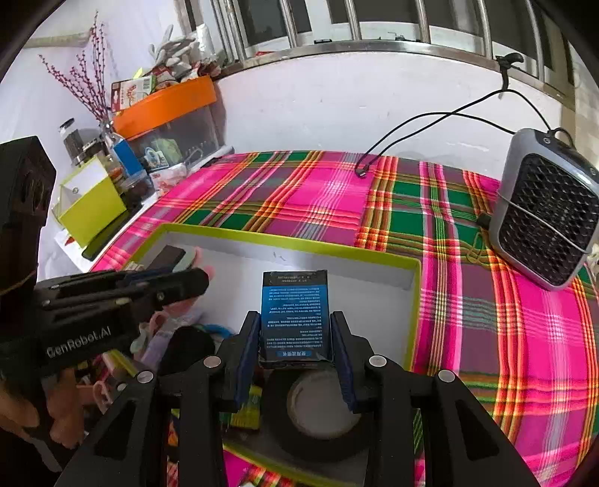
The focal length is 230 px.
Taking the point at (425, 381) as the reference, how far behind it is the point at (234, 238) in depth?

144 millimetres.

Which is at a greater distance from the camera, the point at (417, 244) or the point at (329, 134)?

The point at (329, 134).

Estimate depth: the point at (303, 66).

374 millimetres.

